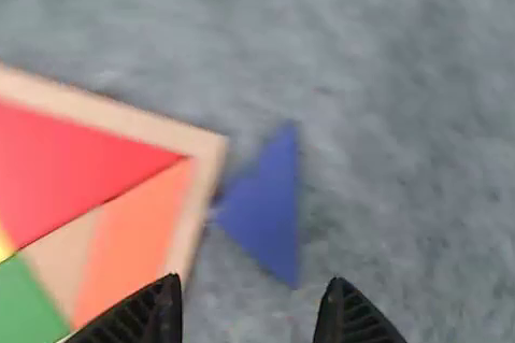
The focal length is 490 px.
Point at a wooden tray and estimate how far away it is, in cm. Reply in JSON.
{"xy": [205, 153], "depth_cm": 18.6}
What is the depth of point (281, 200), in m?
0.195
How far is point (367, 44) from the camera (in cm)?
19.4
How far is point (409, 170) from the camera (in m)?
0.205
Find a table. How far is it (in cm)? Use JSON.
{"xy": [423, 84], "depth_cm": 20.0}
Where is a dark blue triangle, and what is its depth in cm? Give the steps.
Pixel: (267, 208)
Endpoints: (216, 203), (298, 204)
Apparent size = √((298 - 216)² + (204 - 203)²) = 82 px
Real size ≈ 3.4 cm
Distance = focal length × real size / apparent size = 490 × 3.4 / 82 = 20.3 cm
